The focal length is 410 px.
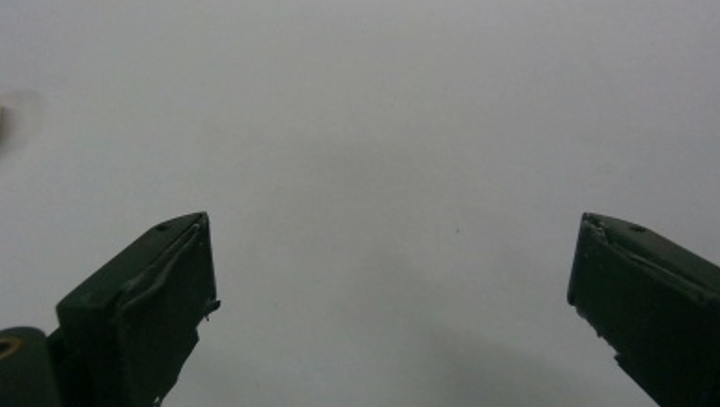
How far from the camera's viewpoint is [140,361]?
6.2 cm

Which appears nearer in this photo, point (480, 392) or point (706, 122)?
point (480, 392)

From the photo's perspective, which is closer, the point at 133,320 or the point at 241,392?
the point at 133,320

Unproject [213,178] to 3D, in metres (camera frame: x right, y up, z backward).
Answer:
(-0.066, 0.011, -0.182)

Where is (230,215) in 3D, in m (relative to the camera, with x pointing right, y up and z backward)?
(-0.055, -0.005, -0.170)

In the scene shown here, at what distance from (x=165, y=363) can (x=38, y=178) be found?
170mm

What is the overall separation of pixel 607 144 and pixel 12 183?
10.76 inches

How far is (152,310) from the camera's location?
2.58 inches

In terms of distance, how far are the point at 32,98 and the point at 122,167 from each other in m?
0.085

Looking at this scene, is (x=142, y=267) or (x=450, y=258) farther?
(x=450, y=258)

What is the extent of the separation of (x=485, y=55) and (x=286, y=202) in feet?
0.445

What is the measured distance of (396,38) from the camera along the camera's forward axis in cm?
23.1

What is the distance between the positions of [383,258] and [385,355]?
0.036 m

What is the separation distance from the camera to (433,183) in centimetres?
17.5

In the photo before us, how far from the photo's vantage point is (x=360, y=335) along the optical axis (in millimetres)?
141

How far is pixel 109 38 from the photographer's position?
24.9 centimetres

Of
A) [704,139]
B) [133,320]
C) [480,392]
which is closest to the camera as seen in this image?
[133,320]

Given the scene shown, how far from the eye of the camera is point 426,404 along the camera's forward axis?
0.423ft

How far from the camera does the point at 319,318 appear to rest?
0.145m

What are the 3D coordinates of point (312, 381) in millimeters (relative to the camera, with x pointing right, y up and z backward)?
(-16, -59, -133)

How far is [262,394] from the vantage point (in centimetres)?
13.1

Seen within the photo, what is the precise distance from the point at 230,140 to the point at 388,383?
0.426 feet

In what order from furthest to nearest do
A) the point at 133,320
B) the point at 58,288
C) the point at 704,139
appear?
1. the point at 704,139
2. the point at 58,288
3. the point at 133,320
